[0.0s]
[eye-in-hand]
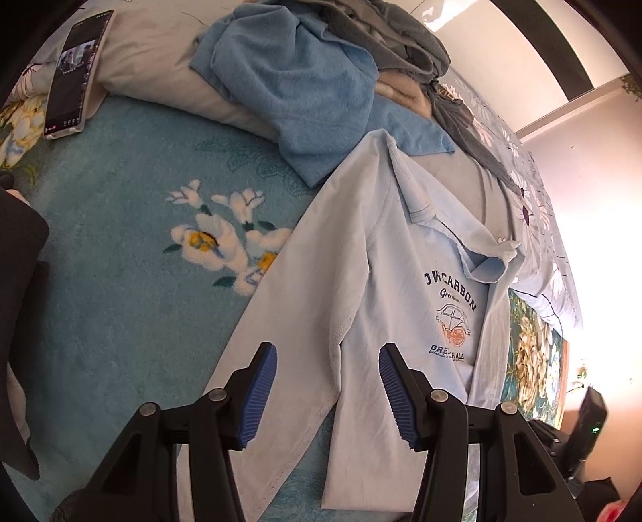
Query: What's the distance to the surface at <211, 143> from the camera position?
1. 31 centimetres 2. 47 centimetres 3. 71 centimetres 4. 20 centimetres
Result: 4.
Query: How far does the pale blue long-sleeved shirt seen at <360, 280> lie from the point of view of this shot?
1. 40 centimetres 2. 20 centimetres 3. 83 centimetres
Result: 2.
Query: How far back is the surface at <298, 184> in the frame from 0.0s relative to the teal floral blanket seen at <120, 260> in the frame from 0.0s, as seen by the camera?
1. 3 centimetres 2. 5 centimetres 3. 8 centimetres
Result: 3.
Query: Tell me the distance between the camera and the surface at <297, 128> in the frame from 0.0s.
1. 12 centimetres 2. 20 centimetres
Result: 2.
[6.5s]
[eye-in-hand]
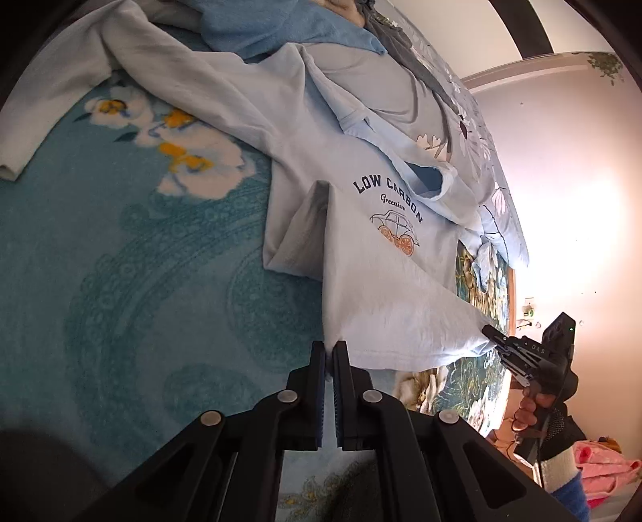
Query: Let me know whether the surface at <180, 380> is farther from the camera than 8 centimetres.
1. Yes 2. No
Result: 1.
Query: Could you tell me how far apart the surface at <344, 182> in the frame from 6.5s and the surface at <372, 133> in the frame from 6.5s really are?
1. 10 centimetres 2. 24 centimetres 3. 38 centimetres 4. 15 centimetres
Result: 1.
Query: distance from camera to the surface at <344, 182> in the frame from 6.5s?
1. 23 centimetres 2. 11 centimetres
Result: 1.
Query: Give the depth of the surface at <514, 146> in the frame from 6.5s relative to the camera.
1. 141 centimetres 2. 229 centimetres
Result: 1.
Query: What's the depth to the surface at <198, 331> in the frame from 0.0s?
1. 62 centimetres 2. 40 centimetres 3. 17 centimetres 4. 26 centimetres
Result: 3.
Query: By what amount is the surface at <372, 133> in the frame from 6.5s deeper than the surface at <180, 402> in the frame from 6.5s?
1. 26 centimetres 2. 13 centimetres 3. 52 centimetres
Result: 2.
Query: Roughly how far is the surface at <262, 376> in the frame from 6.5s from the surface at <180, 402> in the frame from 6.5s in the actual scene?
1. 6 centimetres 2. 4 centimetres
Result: 1.
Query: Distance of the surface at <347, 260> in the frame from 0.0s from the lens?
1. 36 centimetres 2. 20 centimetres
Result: 2.
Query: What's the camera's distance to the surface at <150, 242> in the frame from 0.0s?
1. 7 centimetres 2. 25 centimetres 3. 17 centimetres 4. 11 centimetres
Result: 3.
